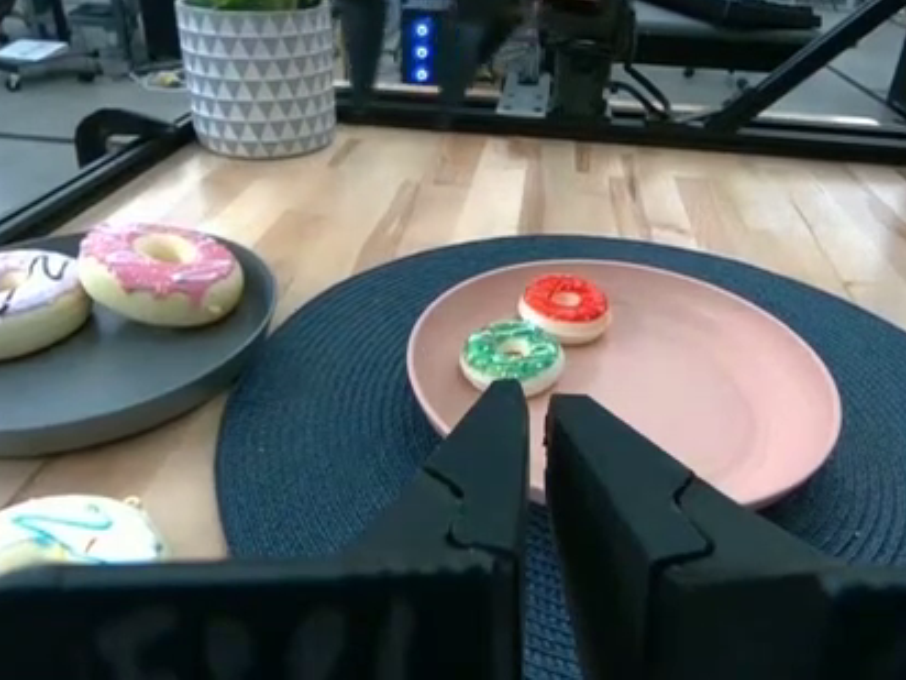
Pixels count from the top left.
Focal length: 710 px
Query: In the camera image, does the lilac-iced donut at pixel <1, 304> fail to be on the gripper's right?
Result: Yes.
Query: A bar sliding in from the right side of the image would reach which one last, the lilac-iced donut at pixel <1, 304> or the tiny green donut at pixel <509, 351>?
Result: The lilac-iced donut.
Query: Where, right or left, would the round pink plate at pixel <700, 370> be in a left-right mirrored copy of the picture?
Result: Left.
